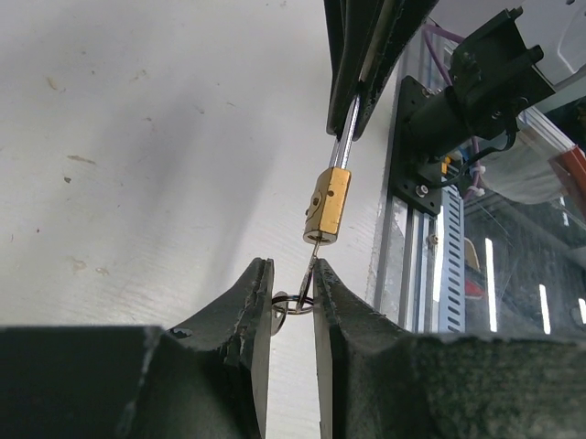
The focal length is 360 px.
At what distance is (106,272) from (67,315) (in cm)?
3.0

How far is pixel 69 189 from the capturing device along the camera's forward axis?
0.213 m

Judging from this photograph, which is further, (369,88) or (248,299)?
(369,88)

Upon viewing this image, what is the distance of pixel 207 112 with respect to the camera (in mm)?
287

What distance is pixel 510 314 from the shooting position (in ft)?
1.333

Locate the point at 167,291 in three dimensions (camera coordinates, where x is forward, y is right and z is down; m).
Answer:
(0.221, -0.078, 0.042)

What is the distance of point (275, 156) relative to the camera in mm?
306

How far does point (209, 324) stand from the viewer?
8.0 centimetres

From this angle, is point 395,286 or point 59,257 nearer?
point 59,257

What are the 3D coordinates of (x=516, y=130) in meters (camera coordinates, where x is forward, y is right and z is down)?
(0.327, 0.205, -0.085)

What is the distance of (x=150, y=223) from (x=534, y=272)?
476 mm

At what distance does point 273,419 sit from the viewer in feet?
0.740

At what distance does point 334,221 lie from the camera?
13.3 cm

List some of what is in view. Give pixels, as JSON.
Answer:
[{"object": "key ring", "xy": [293, 305]}]

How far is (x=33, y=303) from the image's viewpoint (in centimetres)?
18.5

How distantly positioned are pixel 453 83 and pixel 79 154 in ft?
1.133

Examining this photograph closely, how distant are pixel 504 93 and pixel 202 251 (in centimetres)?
29.2

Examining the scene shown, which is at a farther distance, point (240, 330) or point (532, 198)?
point (532, 198)
